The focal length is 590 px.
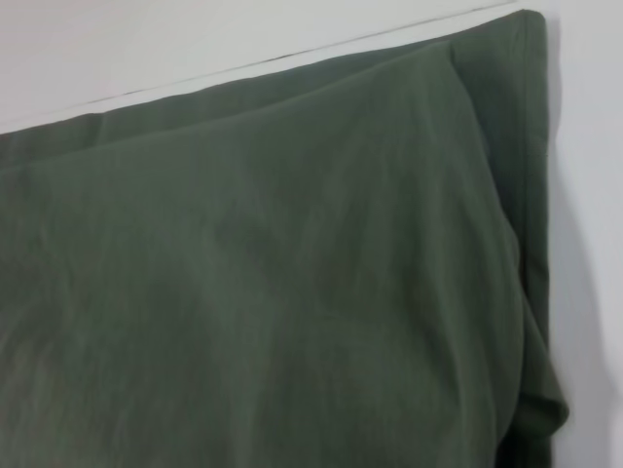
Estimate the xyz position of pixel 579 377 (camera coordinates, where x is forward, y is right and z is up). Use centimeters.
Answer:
(19.7, 8.7, -4.7)

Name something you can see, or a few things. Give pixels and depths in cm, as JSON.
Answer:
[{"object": "shirt", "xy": [293, 264], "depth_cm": 26.1}]

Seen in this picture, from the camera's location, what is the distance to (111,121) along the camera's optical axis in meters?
0.38

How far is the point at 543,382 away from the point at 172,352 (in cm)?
15.9

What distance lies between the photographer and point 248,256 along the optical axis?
27.6cm

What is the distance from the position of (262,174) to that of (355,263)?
0.08m

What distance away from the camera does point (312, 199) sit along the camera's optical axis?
0.27m

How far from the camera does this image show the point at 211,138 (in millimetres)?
329

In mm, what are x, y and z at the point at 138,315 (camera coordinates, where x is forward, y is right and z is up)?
(290, -87, -39)

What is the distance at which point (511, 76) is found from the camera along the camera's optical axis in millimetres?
261

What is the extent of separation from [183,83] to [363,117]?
0.14 meters

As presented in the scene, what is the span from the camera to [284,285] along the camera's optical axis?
0.848 feet

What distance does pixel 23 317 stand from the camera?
324 millimetres

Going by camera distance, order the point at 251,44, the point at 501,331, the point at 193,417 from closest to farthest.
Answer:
the point at 501,331 → the point at 193,417 → the point at 251,44

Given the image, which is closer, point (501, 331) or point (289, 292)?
point (501, 331)

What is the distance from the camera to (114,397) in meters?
0.27

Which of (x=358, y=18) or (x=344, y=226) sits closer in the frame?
(x=344, y=226)

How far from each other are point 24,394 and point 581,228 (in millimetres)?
268
